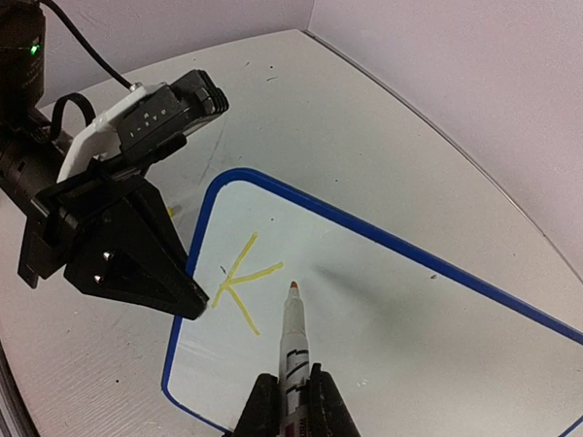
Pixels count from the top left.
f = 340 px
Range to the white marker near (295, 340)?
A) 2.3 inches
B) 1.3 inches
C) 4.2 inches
C
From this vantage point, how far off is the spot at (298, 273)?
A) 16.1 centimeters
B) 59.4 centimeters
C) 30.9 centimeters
A
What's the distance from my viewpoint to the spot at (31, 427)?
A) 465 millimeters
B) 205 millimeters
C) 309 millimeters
B
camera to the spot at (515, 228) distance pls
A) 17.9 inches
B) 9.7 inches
A
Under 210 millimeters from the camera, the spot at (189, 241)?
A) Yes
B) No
B
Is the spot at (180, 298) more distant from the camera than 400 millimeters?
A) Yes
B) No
B
